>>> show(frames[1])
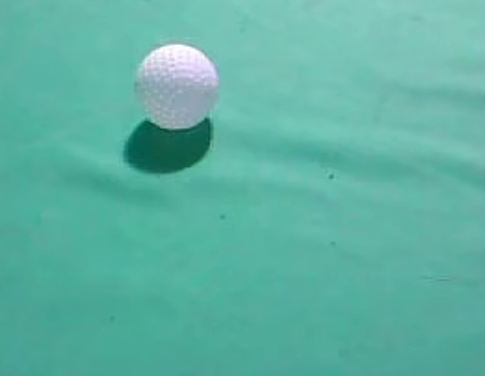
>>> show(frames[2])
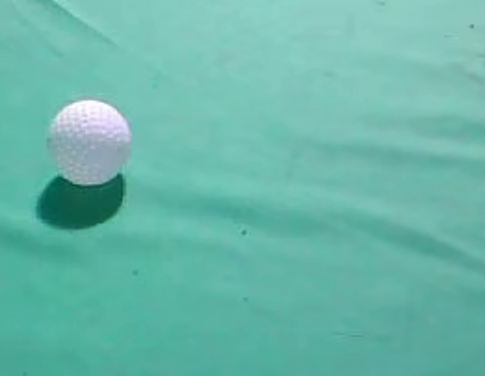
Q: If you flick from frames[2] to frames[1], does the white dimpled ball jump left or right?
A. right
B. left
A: A. right
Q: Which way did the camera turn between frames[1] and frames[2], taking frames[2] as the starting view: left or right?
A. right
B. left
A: B. left
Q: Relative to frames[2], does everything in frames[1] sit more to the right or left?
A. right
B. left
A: A. right
